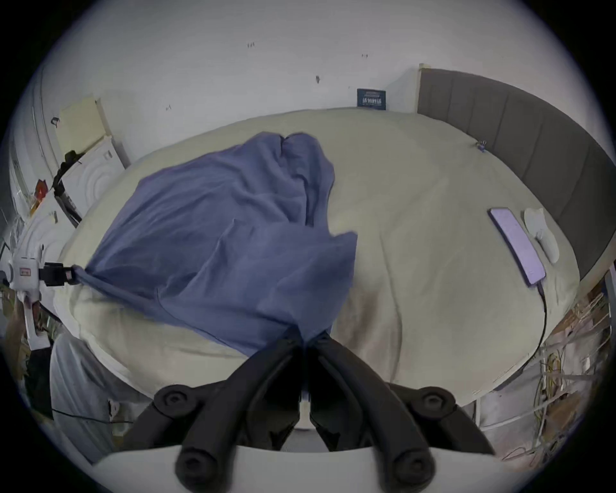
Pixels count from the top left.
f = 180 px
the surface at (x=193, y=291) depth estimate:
17.9 cm
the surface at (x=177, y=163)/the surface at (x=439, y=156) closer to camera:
the surface at (x=439, y=156)
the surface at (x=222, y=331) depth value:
15.8 cm
